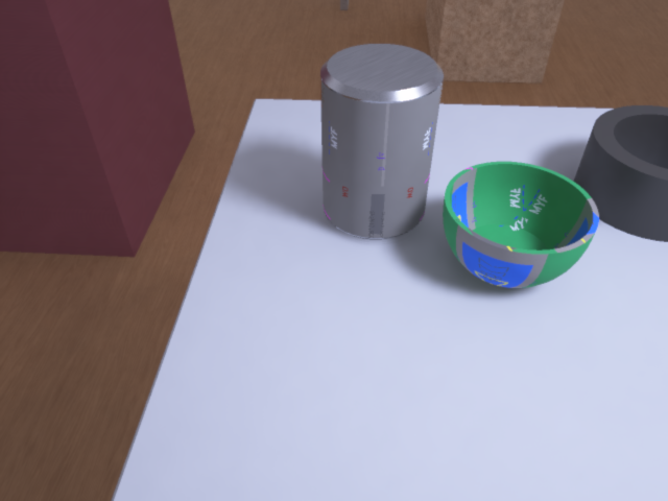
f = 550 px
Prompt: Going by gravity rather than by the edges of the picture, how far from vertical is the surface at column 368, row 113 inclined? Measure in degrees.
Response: 0°.

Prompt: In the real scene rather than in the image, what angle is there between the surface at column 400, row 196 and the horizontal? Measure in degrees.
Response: 90°.

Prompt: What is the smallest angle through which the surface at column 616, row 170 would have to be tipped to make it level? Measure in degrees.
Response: 90°.

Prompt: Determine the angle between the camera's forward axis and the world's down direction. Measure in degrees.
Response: 47°.

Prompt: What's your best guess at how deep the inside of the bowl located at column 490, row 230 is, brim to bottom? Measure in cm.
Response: 4 cm.

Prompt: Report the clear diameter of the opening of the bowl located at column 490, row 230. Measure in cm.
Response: 8 cm.

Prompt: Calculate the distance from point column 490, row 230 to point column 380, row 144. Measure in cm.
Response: 11 cm.

